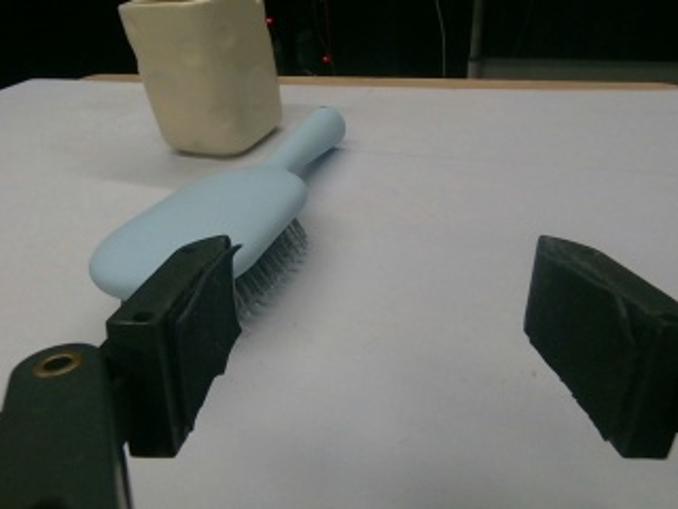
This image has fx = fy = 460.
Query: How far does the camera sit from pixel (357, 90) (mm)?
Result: about 454 millimetres
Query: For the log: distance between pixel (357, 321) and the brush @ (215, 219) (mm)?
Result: about 75 millimetres
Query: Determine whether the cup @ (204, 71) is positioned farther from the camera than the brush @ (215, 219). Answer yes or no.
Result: yes
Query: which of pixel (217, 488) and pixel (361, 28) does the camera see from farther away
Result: pixel (361, 28)
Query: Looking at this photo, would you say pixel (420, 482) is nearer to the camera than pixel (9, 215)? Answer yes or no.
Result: yes
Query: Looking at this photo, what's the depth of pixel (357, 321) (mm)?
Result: about 195 millimetres
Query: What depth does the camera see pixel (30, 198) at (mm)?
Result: about 330 millimetres
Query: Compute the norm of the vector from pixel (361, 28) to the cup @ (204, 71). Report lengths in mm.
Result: about 1639 millimetres
